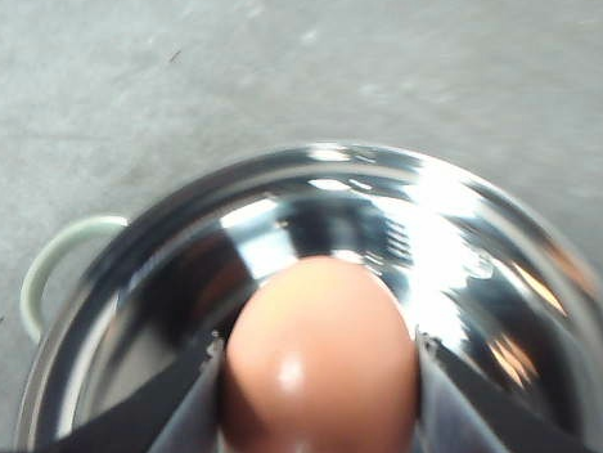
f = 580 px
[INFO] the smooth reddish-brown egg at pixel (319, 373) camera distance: 106 millimetres
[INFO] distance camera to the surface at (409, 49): 473 millimetres
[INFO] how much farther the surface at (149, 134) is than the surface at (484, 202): 224 millimetres
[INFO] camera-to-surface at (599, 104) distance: 415 millimetres
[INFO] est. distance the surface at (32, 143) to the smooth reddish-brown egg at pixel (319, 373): 449 millimetres
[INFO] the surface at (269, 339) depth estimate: 112 millimetres
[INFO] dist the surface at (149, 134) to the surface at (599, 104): 342 millimetres
